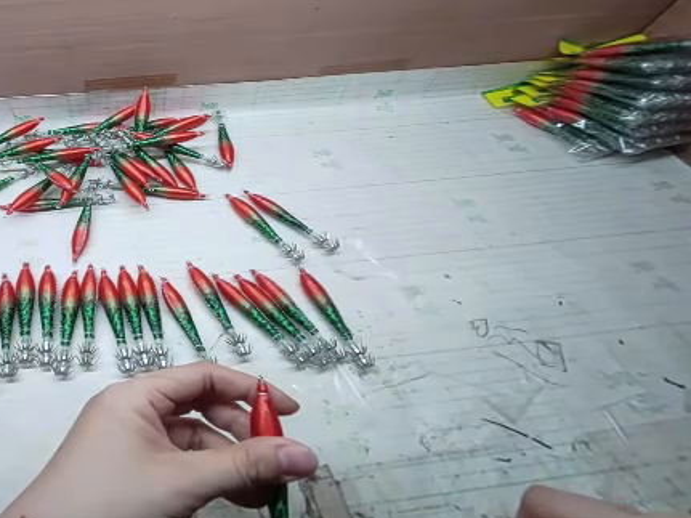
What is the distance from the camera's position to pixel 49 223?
386 mm

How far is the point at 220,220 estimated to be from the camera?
44.3 centimetres

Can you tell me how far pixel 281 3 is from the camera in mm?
415

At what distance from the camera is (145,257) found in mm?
399

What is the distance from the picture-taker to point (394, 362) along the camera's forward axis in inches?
16.65

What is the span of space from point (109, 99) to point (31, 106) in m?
0.082

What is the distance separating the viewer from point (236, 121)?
519 millimetres

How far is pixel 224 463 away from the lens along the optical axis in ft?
0.700

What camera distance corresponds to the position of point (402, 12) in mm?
489

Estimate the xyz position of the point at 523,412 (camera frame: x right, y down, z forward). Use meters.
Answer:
(0.104, 0.130, 0.435)

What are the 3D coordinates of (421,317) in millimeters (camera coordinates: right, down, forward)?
(49, 56, 452)

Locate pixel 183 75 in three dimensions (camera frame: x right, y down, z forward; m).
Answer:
(-0.144, -0.236, 0.450)

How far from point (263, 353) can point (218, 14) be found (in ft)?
1.214

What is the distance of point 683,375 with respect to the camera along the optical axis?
0.500 metres

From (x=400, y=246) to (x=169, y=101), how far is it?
11.42 inches
